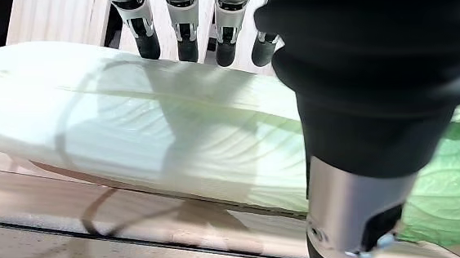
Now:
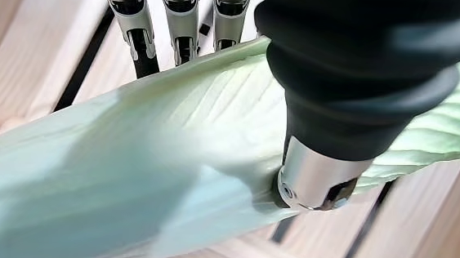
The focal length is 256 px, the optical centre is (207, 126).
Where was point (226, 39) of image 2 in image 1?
on the gripper
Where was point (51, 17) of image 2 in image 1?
out of view
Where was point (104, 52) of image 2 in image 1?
[21, 21]
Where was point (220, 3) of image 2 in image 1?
on the gripper
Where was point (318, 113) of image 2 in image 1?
on the gripper
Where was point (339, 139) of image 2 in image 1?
on the gripper
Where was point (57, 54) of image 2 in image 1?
out of view
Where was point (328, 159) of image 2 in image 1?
on the gripper
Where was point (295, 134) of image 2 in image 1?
on the gripper
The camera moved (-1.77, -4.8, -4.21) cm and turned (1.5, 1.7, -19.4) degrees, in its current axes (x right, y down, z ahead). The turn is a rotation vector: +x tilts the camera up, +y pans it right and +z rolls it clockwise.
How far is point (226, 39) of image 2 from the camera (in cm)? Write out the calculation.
Same point in image 1: it moves with the camera, so can't triangulate
Estimated depth ≈ 14.8 cm
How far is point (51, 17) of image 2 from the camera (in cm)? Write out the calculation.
Same point in image 1: out of view, so can't triangulate
Estimated depth ≈ 21.3 cm
